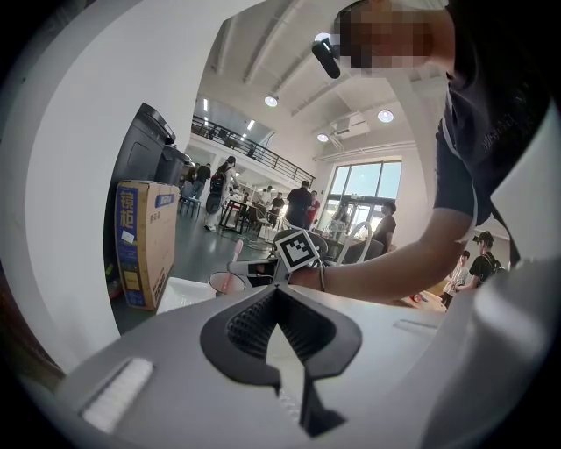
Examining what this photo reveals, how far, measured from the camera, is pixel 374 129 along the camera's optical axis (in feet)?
13.36

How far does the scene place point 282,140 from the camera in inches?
230.63

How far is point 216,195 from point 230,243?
94.7cm

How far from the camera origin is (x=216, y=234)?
2.54 meters

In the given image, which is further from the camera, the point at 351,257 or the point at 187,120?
the point at 187,120

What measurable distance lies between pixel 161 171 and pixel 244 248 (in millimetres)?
1810

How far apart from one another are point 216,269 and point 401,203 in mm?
5368

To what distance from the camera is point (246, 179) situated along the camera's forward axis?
20.087 ft

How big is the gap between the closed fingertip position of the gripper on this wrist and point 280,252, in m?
0.14

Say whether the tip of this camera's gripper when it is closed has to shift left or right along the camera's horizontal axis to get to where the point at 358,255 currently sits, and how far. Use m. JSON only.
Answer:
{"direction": "right", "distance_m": 0.713}

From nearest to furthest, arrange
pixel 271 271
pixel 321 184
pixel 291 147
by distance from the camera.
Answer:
pixel 271 271, pixel 291 147, pixel 321 184

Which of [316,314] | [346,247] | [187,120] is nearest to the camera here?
[316,314]

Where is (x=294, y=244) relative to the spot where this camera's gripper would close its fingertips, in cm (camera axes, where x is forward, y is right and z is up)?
(13.9, 2.1, 1.2)

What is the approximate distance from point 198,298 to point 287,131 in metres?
7.12

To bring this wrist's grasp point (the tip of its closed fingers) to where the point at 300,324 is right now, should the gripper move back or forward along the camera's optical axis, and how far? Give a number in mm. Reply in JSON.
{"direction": "back", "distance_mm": 33}

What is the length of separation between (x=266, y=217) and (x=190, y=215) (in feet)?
6.71

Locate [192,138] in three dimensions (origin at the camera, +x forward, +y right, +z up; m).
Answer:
(4.246, -3.520, 3.386)

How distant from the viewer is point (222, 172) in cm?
233.5

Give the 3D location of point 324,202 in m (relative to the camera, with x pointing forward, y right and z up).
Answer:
(6.605, 2.332, 1.068)

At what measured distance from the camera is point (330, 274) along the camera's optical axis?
0.23 metres

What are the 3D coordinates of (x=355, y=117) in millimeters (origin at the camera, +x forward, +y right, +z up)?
(3788, 2838, 3935)

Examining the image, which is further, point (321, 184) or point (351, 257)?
point (321, 184)

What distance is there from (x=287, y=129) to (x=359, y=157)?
11.859ft

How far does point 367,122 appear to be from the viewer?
3.91m

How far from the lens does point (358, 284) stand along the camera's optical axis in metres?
0.20

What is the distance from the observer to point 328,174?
6573 millimetres

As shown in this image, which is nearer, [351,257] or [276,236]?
[351,257]
